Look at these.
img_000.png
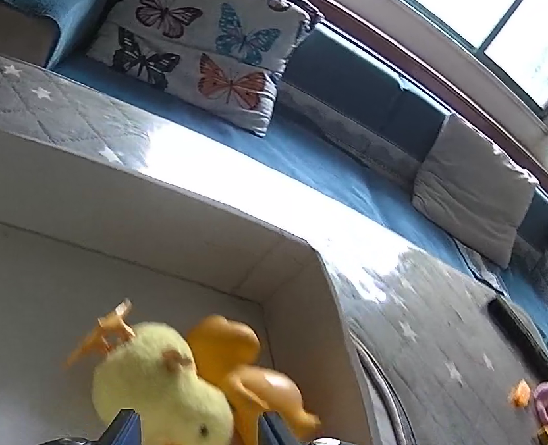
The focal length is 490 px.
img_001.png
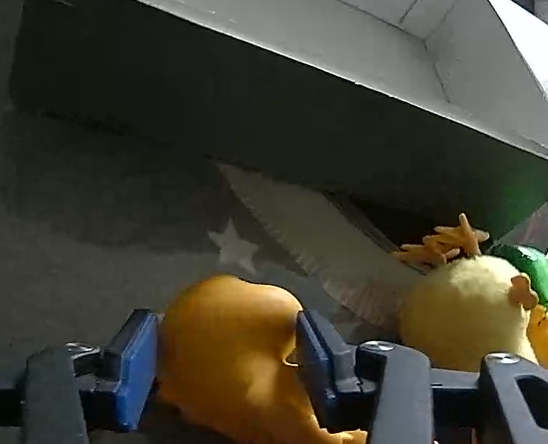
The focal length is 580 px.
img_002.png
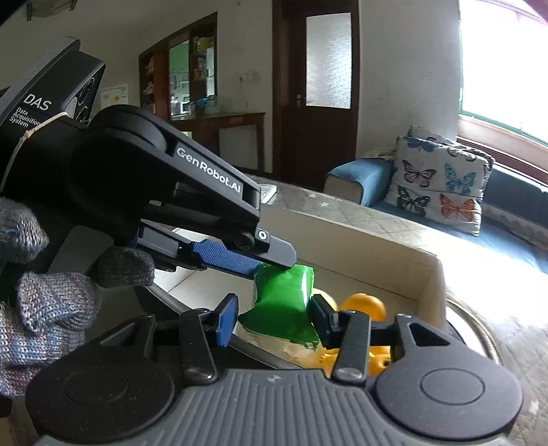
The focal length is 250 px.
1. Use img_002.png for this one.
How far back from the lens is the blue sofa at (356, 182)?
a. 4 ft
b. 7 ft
a.
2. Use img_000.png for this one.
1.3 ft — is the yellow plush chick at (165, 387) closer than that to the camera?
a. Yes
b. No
a.
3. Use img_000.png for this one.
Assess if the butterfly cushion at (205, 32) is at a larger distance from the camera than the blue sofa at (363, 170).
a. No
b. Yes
a.
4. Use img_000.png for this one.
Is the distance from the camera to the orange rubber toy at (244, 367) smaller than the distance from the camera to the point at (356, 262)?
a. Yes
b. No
a.
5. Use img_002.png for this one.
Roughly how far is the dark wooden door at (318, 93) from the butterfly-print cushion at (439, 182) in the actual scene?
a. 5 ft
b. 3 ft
a.
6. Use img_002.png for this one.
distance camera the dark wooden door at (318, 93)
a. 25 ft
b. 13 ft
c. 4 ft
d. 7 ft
d.
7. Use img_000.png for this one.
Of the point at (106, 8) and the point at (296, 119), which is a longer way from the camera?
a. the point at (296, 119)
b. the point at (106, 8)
a.
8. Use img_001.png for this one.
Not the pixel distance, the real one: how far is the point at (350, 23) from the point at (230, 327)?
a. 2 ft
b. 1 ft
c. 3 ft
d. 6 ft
b.
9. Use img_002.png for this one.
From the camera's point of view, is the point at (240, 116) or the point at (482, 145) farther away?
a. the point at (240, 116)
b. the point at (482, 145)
a.
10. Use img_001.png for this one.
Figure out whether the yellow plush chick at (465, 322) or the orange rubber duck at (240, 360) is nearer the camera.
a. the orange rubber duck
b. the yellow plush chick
a.
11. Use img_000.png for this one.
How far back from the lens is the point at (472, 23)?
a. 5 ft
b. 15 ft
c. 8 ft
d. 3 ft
c.
